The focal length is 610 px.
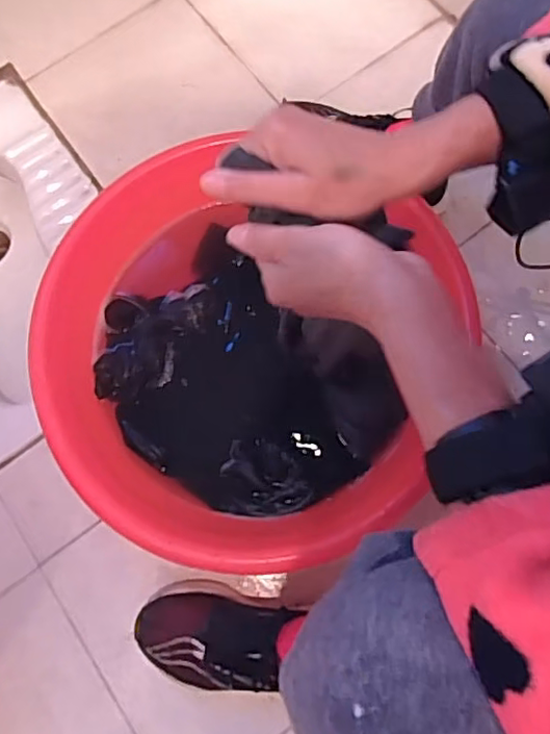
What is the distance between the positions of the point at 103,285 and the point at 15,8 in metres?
0.571

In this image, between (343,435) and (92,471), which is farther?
(343,435)

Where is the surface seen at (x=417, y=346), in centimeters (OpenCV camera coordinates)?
(6.9, -1.2, 29.9)

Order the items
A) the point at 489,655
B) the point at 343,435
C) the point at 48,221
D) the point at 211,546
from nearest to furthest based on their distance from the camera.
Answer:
the point at 489,655 < the point at 211,546 < the point at 343,435 < the point at 48,221

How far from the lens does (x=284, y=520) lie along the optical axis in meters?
0.687

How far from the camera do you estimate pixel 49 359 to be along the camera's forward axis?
67.7 centimetres

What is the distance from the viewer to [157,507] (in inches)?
25.73

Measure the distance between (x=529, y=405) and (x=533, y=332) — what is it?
0.573 meters

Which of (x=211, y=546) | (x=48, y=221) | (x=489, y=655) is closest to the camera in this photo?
(x=489, y=655)

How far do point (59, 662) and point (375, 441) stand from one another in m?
0.440

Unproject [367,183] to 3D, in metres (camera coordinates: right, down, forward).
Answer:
(0.052, -0.104, 0.331)

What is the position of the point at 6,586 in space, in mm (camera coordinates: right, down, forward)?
(-313, 247, 765)

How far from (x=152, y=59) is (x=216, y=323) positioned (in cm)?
46.5

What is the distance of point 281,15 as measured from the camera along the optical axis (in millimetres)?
927

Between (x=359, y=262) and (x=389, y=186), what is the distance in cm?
5.6

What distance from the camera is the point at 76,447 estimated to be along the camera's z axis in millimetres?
657

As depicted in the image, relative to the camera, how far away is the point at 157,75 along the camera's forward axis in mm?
896

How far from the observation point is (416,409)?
0.303m

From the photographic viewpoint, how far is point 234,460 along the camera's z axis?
2.371 ft

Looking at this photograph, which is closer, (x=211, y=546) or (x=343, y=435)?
(x=211, y=546)

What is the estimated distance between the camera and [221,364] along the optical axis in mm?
744

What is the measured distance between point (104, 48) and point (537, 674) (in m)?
0.978

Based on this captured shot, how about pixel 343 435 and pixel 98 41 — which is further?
pixel 98 41
